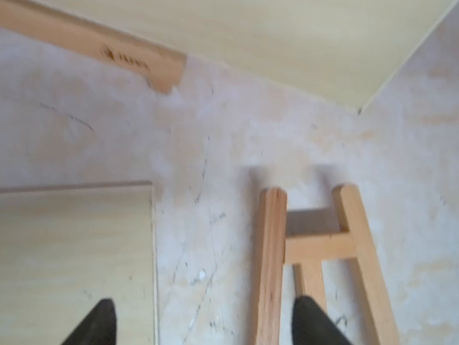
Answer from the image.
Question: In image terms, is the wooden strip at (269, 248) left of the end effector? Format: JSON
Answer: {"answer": false}

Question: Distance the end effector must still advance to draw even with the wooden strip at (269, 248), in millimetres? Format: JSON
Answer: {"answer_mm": 105}

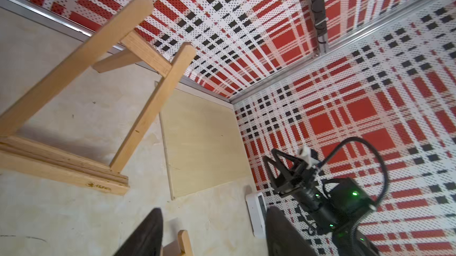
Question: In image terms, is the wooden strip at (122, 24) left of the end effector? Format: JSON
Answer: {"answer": true}

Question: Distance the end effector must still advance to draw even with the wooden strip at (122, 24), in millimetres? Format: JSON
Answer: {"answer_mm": 146}

